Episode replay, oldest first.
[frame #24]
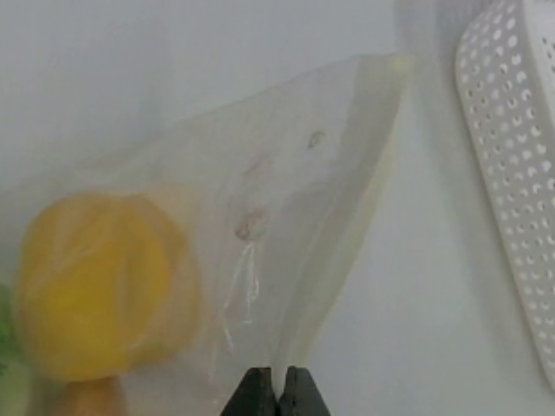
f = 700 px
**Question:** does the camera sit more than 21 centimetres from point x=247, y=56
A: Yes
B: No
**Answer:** A

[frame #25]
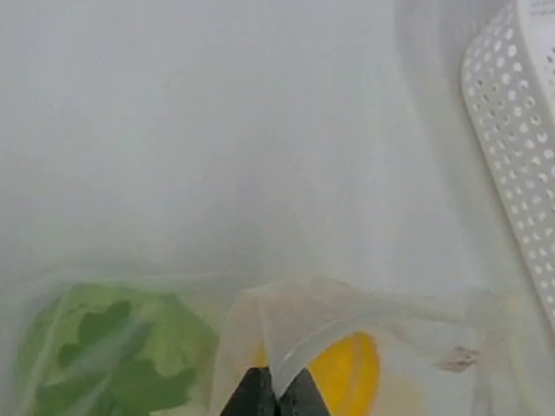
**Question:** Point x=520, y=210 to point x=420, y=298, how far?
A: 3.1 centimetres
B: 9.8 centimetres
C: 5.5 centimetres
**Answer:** B

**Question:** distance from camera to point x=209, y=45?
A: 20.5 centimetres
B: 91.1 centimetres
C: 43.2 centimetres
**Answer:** C

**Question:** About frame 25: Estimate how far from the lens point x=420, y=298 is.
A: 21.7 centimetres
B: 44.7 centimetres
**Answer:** B

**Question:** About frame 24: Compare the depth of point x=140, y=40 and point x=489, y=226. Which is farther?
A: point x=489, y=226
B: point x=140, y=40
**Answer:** A

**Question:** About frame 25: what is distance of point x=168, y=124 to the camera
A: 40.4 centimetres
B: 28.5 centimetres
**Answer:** A

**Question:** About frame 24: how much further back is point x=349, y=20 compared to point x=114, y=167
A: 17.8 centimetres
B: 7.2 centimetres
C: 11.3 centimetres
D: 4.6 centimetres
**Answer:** C

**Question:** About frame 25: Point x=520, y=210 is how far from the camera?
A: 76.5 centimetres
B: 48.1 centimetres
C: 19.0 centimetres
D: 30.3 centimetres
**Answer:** B

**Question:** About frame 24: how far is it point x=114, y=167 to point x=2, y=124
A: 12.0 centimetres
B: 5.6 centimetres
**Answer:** B

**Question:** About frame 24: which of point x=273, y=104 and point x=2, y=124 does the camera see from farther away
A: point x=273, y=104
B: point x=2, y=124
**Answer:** A

